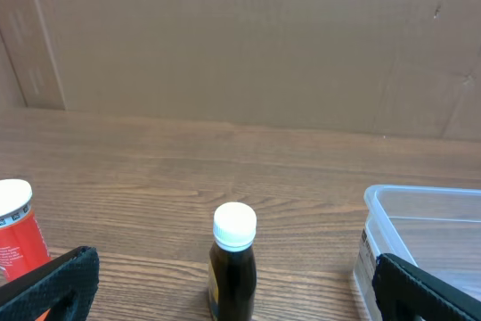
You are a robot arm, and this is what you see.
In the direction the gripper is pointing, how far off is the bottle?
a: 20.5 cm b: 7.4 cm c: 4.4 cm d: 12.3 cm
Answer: b
